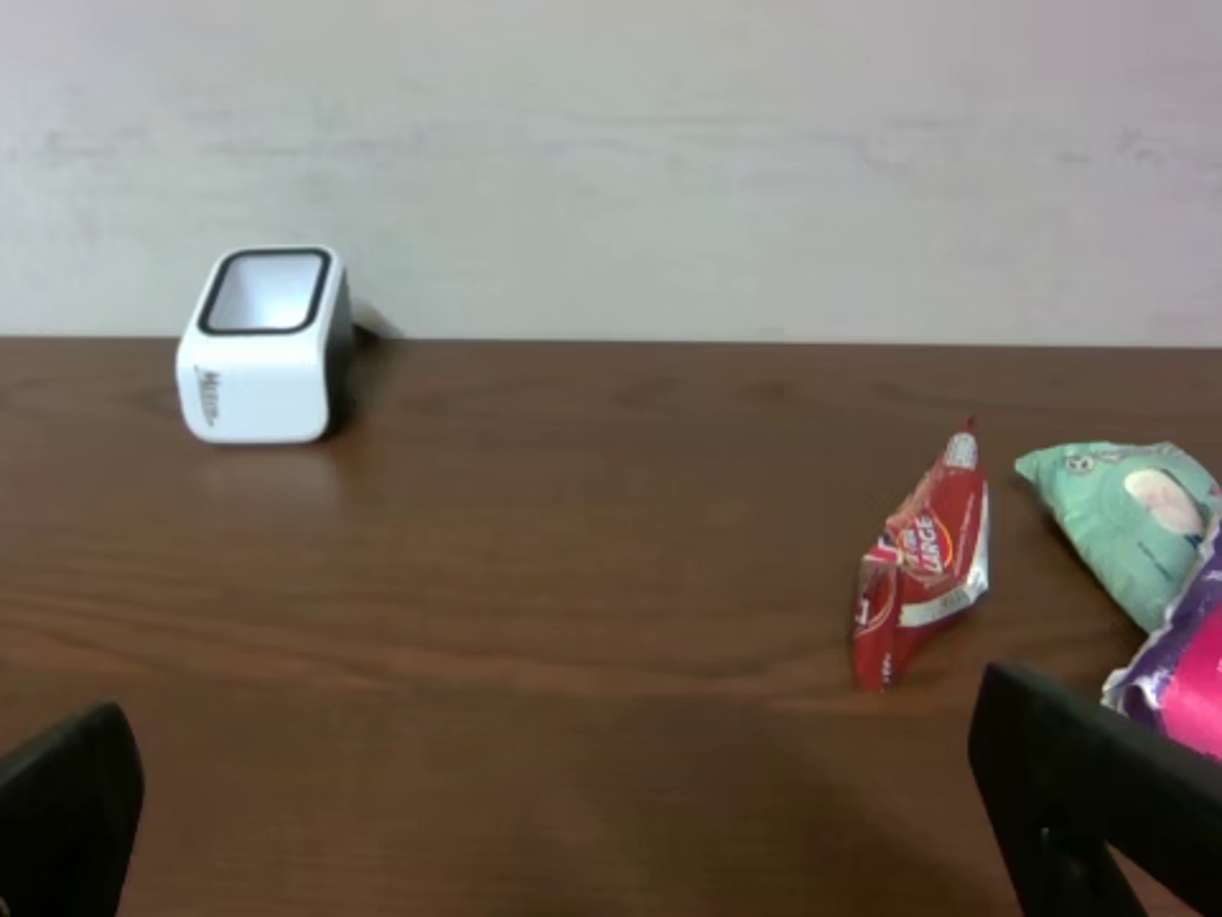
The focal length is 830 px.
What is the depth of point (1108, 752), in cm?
7.2
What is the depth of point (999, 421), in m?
0.493
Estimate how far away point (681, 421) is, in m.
0.506
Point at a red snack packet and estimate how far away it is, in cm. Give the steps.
Location: (922, 582)
Opposite edges: (883, 529), (973, 600)
Span in pixels = √((973 - 883)² + (600 - 529)²) = 115 px
Actual span ≈ 4.7 cm
Distance from the camera = focal length · actual span / span in pixels = 830 · 4.7 / 115 = 33.9 cm
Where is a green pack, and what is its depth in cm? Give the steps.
Location: (1136, 500)
Opposite edges: (1077, 551), (1194, 461)
Span in pixels = √((1194 - 1077)² + (551 - 461)²) = 148 px
Actual span ≈ 6.7 cm
Distance from the camera = focal length · actual span / span in pixels = 830 · 6.7 / 148 = 37.6 cm
